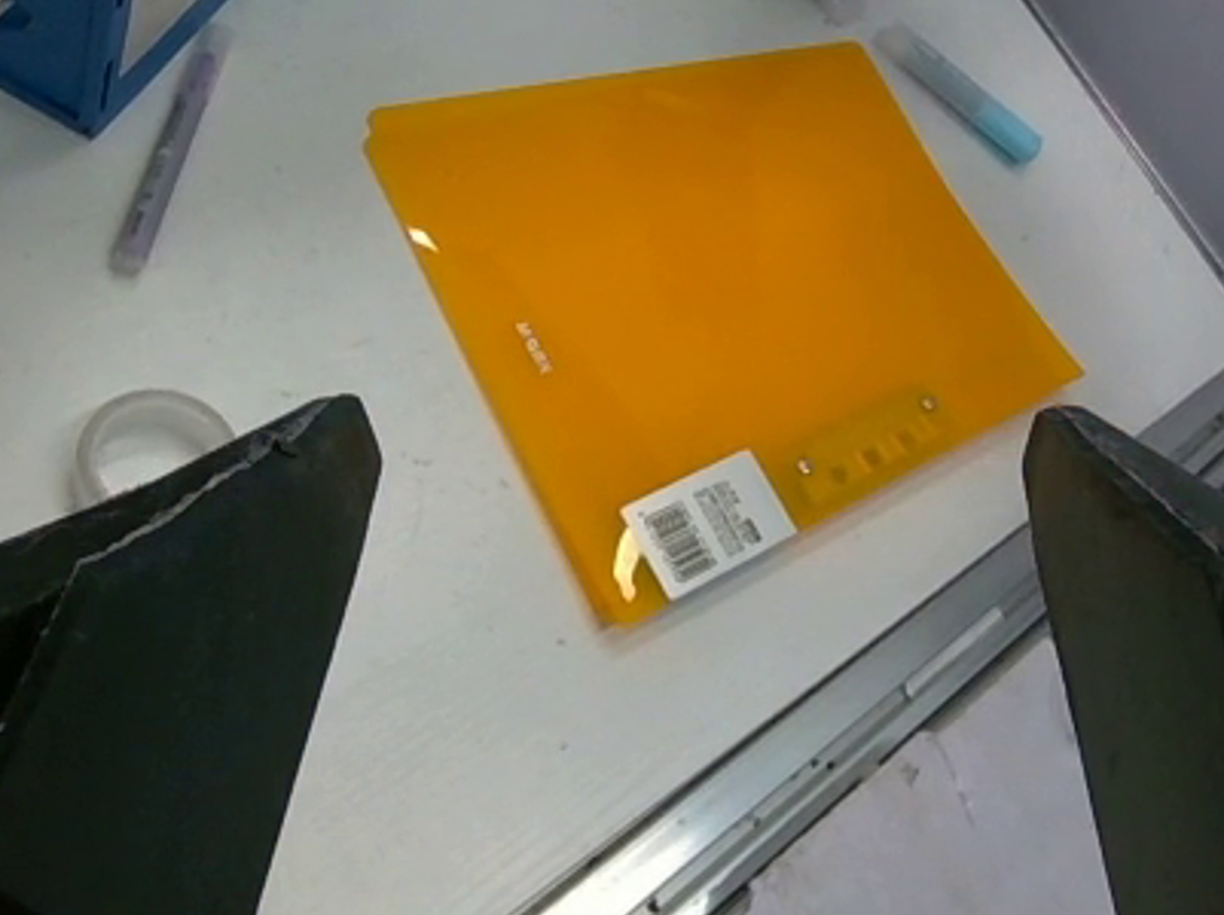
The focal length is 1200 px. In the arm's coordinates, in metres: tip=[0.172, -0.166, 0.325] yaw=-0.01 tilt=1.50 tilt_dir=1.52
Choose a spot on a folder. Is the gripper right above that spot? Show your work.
Folder: pixel (721, 297)
Going straight down, the gripper lands at: (220, 829)
Offset right in the picture ≈ 0.168 m
Offset up in the picture ≈ 0.250 m
Picture right, in the arm's axes = (cos(yaw), sin(yaw)) = (cos(-0.01), sin(-0.01)) = (1.000, -0.010)
Picture up, in the arm's axes = (-sin(yaw), cos(yaw)) = (0.010, 1.000)
Move = offset right · picture right + offset up · picture up = 0.168 · (1.000, -0.010) + 0.250 · (0.010, 1.000) = (0.171, 0.248) m
Goal = tip + move = (0.172, -0.166) + (0.171, 0.248) = (0.343, 0.082) m
Length of the move = √(0.171² + 0.248²) = 0.301 m
Lined up (within 0.02 m)? 0.301 ≥ 0.02, so no
